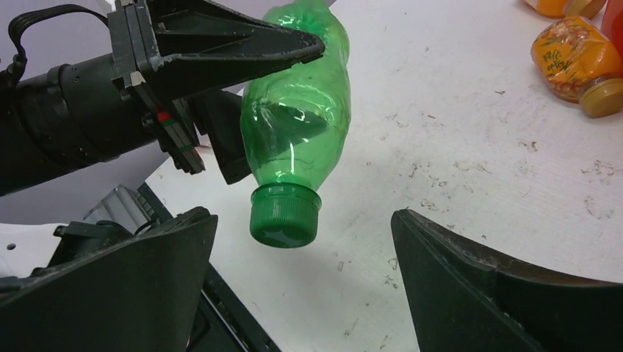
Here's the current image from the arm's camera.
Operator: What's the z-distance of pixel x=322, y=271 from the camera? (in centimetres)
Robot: 36.8 centimetres
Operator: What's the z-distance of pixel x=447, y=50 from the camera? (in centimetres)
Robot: 50.2 centimetres
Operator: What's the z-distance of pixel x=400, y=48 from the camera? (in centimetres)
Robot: 55.0 centimetres
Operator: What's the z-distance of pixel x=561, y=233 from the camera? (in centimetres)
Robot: 29.9 centimetres
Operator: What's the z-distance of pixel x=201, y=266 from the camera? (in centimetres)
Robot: 13.1 centimetres
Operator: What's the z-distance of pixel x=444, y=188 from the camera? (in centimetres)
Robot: 37.1 centimetres
